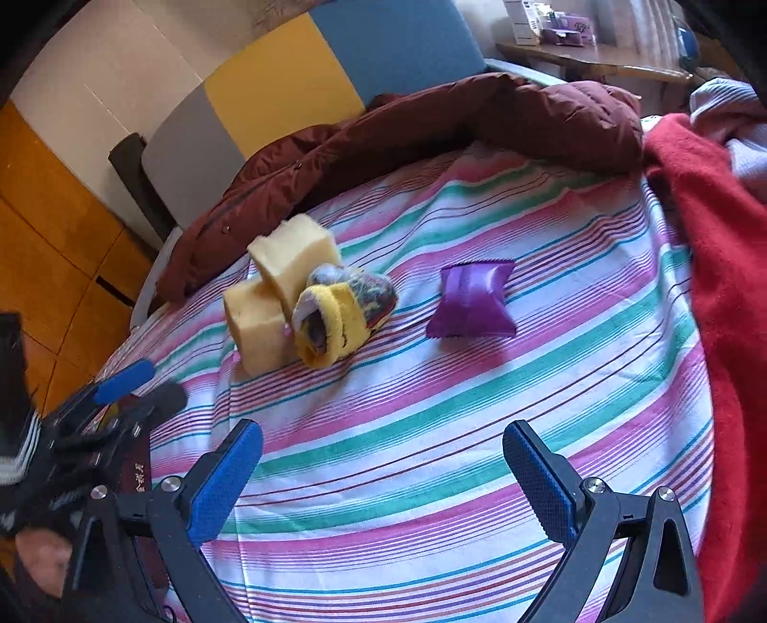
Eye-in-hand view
If a box is put right beside the purple packet @ (472,300) on its right-hand side in the picture, is it horizontally closer to the rolled yellow sock @ (343,314) than the purple packet @ (472,300) is? -> No.
Would the rolled yellow sock @ (343,314) have to shift right in the image to move horizontally toward the purple packet @ (472,300)? -> Yes.
